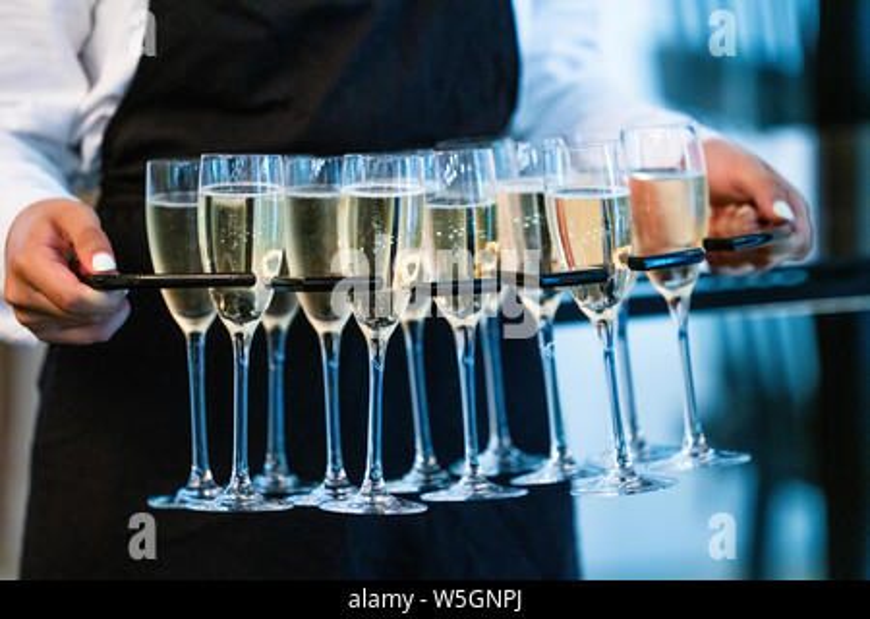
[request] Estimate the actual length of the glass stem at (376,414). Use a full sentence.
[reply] The overall length of the glass stem at (376,414) works out to 0.10m.
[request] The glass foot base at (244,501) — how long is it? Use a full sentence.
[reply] In the real world, the longest dimension of the glass foot base at (244,501) is about 0.06m.
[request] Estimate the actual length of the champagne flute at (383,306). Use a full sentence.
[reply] Measured along its longest side, the champagne flute at (383,306) is about 0.22m.
